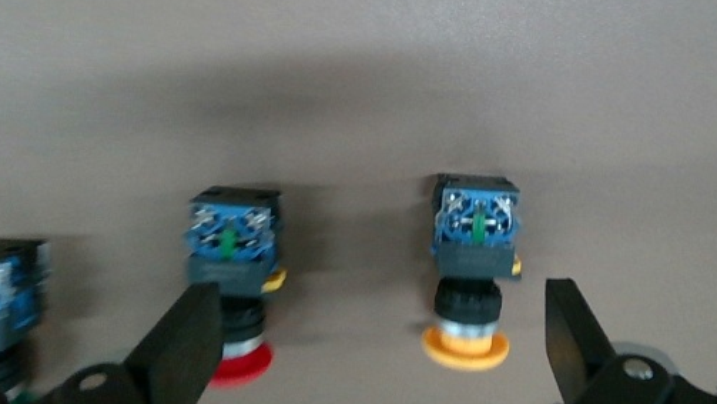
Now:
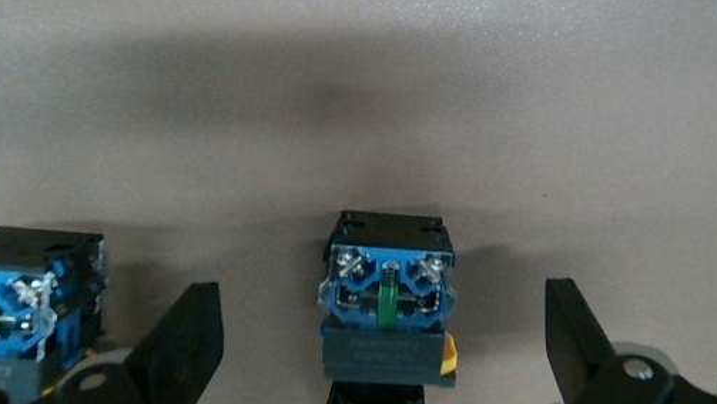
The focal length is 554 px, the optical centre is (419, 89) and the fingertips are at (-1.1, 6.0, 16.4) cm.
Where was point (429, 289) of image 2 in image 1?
[504, 217]
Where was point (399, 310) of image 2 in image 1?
[486, 231]
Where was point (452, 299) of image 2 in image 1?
[518, 224]
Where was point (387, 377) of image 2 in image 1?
[478, 274]
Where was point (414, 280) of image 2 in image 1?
[494, 212]
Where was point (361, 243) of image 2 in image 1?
[461, 188]
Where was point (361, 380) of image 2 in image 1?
[462, 276]
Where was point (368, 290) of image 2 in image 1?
[466, 218]
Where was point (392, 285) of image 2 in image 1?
[482, 214]
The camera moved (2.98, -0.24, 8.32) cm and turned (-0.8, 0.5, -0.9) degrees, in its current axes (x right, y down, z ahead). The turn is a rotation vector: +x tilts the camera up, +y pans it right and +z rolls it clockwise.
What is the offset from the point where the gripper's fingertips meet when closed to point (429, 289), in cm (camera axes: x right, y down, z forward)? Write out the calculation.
Match in image 1: (504, 217)
Lens distortion: small
With the camera's turn undone = (504, 217) rotated by (0.8, -0.5, 0.9) degrees = (497, 210)
Shift in y = 210 − 289 = -79 px
Pixels from centre = 210 − 89 = 121 px
Depth = (focal length × move down − pixels from centre × move ahead) ÷ shift = (554 × (-0.24) − 121 × 8.32) ÷ (-79) = (-132.96 − 1006.72) ÷ (-79) = -1139.68 ÷ (-79) = 14.4 cm
Right of the camera = (x − centre x) × depth ÷ focal length = (429 − 419) × 14.4 ÷ 554 = 0.3 cm
Down from the camera = (y − centre y) × depth ÷ focal length = (289 − 89) × 14.4 ÷ 554 = 5.2 cm
Offset = (right, down, depth) − fingertips = (0.3, 5.2, 14.4) − (-1.1, 6.0, 16.4) = (1.4, -0.8, -2.0) cm
Between the fingers? yes
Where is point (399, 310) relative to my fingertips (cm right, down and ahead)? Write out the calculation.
Match in image 1: (486, 231)
Lens distortion: small
With the camera's turn undone = (486, 231) rotated by (0.8, -0.5, 0.9) degrees = (479, 224)
Shift in y = 224 − 310 = -86 px
Pixels from centre = 224 − 89 = 135 px
Depth = (focal length × move down − pixels from centre × move ahead) ÷ shift = (554 × (-0.24) − 135 × 8.32) ÷ (-86) = (-132.96 − 1123.2) ÷ (-86) = -1256.16 ÷ (-86) = 14.6 cm
Right of the camera = (x − centre x) × depth ÷ focal length = (399 − 419) × 14.6 ÷ 554 = -0.5 cm
Down from the camera = (y − centre y) × depth ÷ focal length = (310 − 89) × 14.6 ÷ 554 = 5.8 cm
Offset = (right, down, depth) − fingertips = (-0.5, 5.8, 14.6) − (-1.1, 6.0, 16.4) = (0.6, -0.2, -1.8) cm
Between the fingers? yes
